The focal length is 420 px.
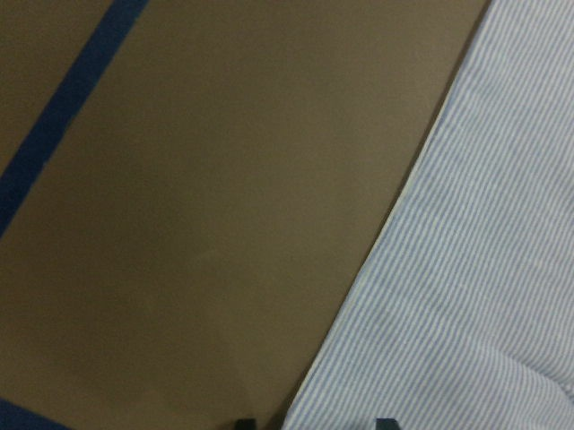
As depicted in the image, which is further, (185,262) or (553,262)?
(553,262)

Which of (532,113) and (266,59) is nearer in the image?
(266,59)

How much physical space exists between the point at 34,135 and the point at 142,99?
0.124ft

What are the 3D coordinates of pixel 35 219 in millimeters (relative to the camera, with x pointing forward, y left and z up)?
(141, 85, -1)

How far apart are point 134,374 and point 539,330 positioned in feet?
0.532

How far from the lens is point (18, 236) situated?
139 millimetres

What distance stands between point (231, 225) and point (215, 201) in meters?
0.011

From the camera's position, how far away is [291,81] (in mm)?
159

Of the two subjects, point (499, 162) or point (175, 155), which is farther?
point (499, 162)

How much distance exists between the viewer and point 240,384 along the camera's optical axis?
152mm

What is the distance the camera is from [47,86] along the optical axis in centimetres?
14.2

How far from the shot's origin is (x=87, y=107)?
0.145 m

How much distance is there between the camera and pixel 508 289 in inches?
6.84

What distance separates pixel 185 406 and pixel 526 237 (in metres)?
0.152

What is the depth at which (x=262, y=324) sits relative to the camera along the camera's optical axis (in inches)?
6.06

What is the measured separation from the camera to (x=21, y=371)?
0.138 metres

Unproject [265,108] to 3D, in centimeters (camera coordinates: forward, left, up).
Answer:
(15.7, 0.8, 4.1)

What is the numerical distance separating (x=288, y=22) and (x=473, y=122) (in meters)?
0.085

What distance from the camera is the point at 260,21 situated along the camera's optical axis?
0.516ft

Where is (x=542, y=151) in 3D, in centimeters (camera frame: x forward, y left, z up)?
(17.8, -10.9, 2.8)
